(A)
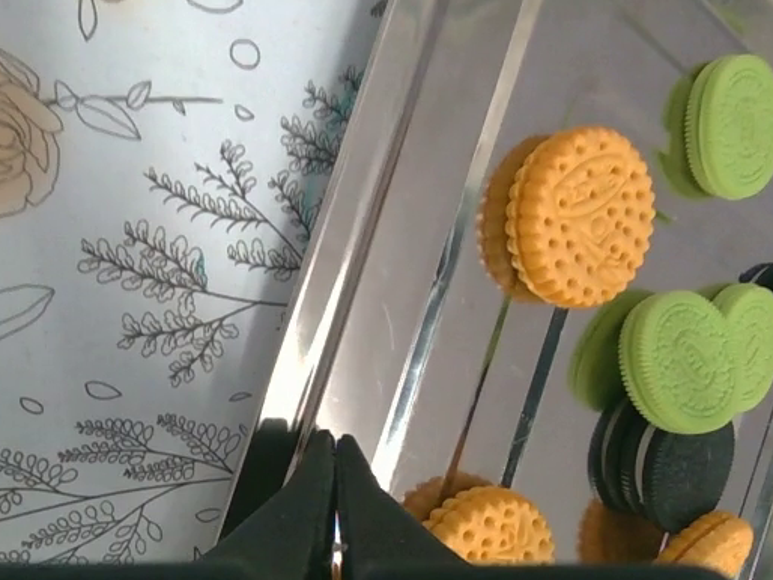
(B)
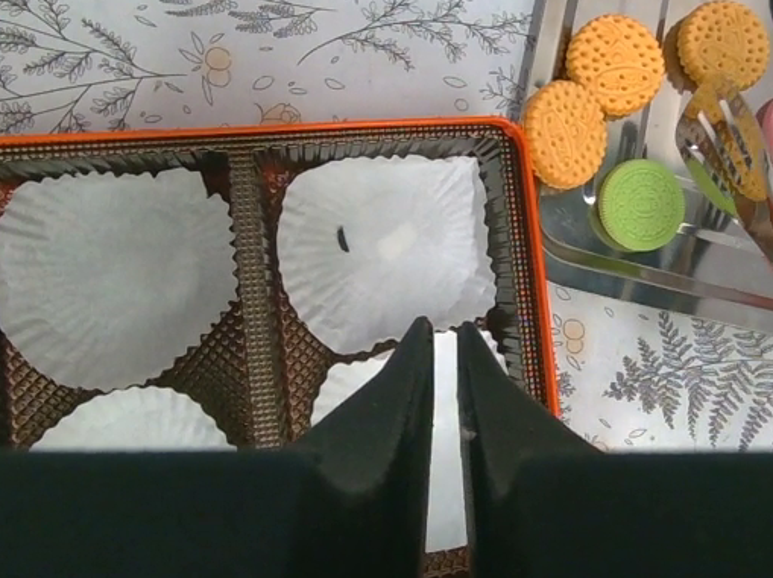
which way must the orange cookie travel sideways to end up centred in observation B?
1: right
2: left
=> 2
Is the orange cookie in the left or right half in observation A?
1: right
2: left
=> 1
